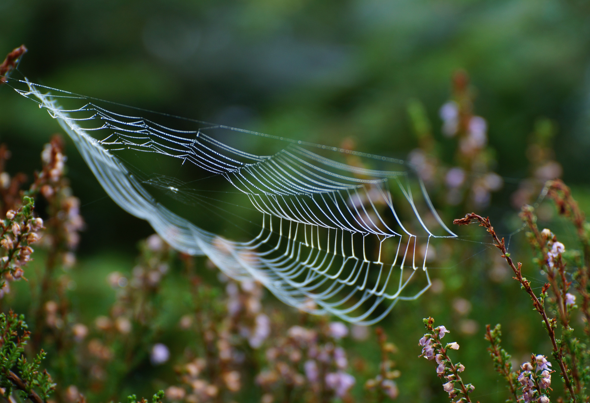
Query: Estimate the camera's range to the spiral web thread seen at [285, 203]. (Unit: cm) Reply in plain English.
Result: About 17.2 cm from the camera.
Query: What does the spiral web thread seen at [285, 203] measure lengthwise in cm? Reply in plain English.
Result: It measures roughly 15.5 cm.
